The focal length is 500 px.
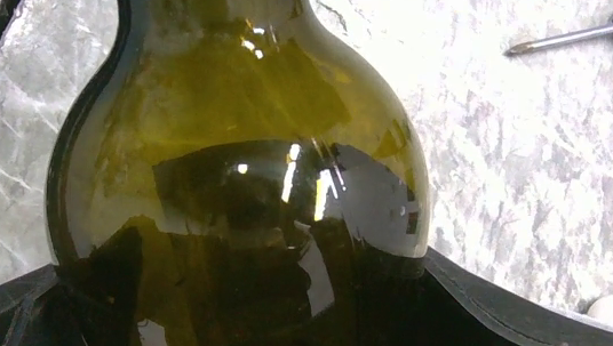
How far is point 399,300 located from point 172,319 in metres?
0.04

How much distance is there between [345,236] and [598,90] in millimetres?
264

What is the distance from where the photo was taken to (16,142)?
0.18m

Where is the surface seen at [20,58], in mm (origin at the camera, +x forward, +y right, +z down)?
(184, -110, -44)

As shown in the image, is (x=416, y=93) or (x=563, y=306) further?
(x=563, y=306)

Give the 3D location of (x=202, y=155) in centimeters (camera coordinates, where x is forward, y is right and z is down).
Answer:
(7.4, -1.6, -0.3)

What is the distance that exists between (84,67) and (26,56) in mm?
21

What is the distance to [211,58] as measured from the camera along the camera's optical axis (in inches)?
2.87

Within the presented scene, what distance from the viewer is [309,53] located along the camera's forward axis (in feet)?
0.26

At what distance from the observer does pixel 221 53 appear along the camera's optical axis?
0.239 feet

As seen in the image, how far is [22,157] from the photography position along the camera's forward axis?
0.18m

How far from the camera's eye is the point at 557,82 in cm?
27.4

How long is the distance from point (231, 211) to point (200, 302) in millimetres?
15

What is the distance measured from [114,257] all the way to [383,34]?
0.19 metres

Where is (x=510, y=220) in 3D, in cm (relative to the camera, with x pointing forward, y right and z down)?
(26.6, 10.7, 2.5)

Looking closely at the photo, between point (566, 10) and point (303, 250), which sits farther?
point (566, 10)

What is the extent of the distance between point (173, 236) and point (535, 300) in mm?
252

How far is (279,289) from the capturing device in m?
0.08

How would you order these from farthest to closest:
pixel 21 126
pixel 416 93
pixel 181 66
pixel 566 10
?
pixel 566 10
pixel 416 93
pixel 21 126
pixel 181 66

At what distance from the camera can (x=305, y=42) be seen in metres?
0.08

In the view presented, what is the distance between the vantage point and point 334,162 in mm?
79

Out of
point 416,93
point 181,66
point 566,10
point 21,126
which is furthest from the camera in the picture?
point 566,10

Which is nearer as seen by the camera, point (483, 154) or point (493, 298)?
point (493, 298)
